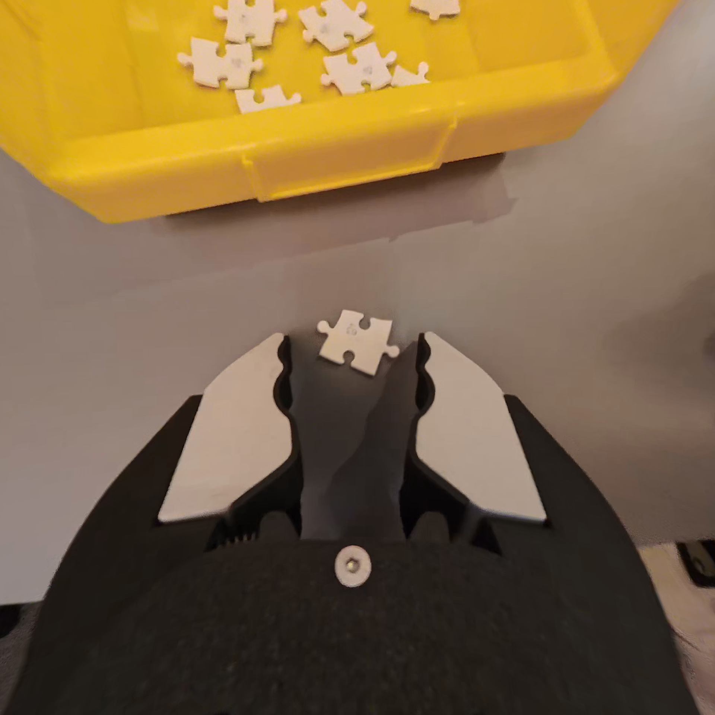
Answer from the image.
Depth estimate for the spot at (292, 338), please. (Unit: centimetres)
14.6 centimetres.
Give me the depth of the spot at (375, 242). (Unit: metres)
0.154 metres.
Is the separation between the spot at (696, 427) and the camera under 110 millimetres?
No.
